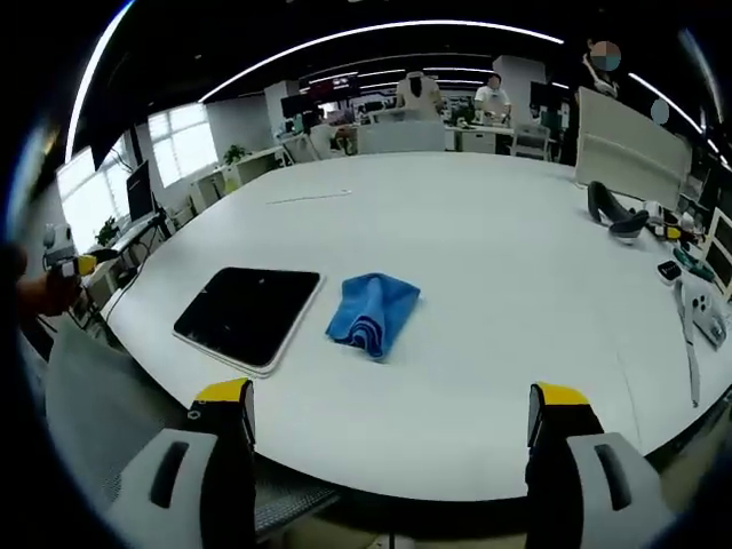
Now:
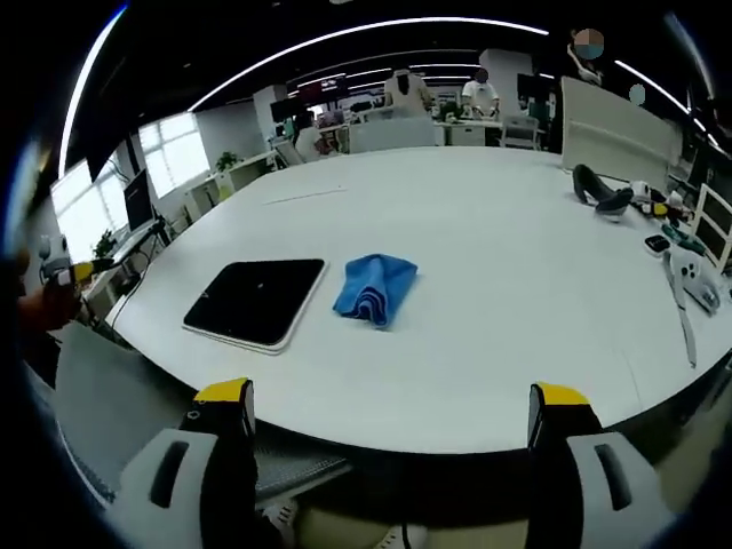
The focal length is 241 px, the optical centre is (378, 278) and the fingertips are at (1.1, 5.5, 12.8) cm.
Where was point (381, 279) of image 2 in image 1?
[379, 303]
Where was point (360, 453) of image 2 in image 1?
[350, 490]
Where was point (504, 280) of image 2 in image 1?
[513, 309]
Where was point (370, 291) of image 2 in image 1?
[365, 320]
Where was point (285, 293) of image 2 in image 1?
[277, 306]
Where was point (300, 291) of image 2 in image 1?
[293, 306]
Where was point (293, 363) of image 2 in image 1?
[282, 388]
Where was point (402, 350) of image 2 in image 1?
[397, 386]
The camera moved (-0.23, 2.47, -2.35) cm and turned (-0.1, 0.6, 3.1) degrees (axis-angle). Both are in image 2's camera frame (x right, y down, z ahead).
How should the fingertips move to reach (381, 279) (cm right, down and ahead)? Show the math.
In image 1: (379, 303)
Lens distortion: small
Without the rotation = (379, 303) rotated by (0.1, -0.6, -3.1) degrees = (378, 303)
Disparity in y = 303 − 279 = 24 px
Pixels from centre = 303 − 278 = 25 px
Depth = (focal length × move down − pixels from centre × move ahead) / disparity = (241 × 2.47 − 25 × (-2.35)) / 24 = (595.27 − (-58.75)) / 24 = 654.02 / 24 = 27.3 cm
Right of the camera = (x − centre x) × depth / focal length = (381 − 378) × 27.3 / 241 = 0.3 cm
Down from the camera = (y − centre y) × depth / focal length = (279 − 278) × 27.3 / 241 = 0.1 cm
Offset = (right, down, depth) − fingertips = (0.3, 0.1, 27.3) − (1.1, 5.5, 12.8) = (-0.8, -5.4, 14.5) cm
Between the fingers? no
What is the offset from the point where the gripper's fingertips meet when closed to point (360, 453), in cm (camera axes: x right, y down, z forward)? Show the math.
In image 1: (350, 490)
Lens distortion: too large to triangulate
Depth by eye ≈ 15.5 cm
Right of the camera ≈ -1.4 cm
Down from the camera ≈ 14.0 cm
Offset = (right, down, depth) − fingertips = (-1.4, 14.0, 15.5) − (1.1, 5.5, 12.8) = (-2.5, 8.5, 2.7) cm
Between the fingers? no
